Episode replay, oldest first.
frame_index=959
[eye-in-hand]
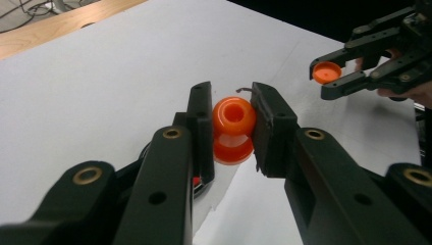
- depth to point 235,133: 10 centimetres.
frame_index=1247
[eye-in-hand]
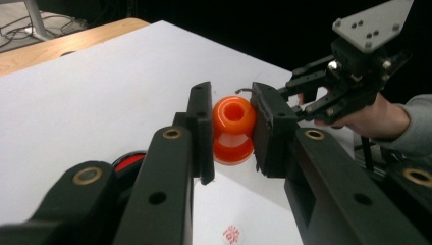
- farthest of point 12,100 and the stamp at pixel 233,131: Point 12,100.
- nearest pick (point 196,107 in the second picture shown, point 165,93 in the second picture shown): Point 196,107 in the second picture shown.
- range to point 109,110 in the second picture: 30 centimetres.
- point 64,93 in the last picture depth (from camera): 31 centimetres.
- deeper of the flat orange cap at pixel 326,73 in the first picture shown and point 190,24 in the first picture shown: Point 190,24 in the first picture shown.
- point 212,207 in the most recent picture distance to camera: 23 centimetres.
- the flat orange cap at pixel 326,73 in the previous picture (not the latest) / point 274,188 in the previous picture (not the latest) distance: 13 centimetres.
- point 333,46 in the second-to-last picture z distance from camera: 42 centimetres.
